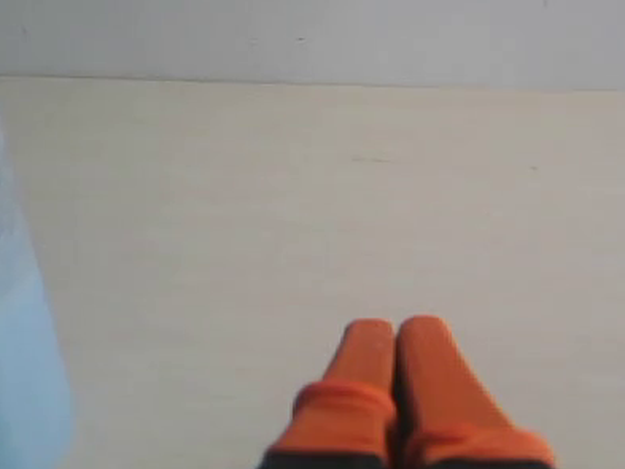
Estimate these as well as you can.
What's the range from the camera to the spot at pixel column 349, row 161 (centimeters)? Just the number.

57.8

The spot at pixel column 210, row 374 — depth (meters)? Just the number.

0.405

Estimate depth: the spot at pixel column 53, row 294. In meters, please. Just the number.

0.465

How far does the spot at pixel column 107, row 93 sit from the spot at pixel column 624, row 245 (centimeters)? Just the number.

44.8

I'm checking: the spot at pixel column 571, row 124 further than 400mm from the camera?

Yes.

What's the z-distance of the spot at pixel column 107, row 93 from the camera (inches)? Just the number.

27.2

